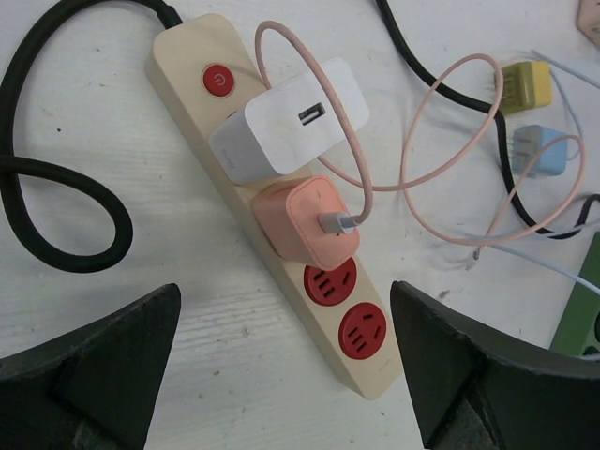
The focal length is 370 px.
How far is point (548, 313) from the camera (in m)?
0.388
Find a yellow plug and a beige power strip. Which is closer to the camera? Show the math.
Yellow plug: at (528, 83), depth ~ 31.4 cm
Beige power strip: at (207, 41), depth ~ 18.2 cm
Depths: 18.2 < 31.4
Closer to the camera: beige power strip
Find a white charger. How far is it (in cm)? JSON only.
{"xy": [286, 127], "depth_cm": 14.1}
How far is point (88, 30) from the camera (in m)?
0.182
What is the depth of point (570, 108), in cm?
39.0
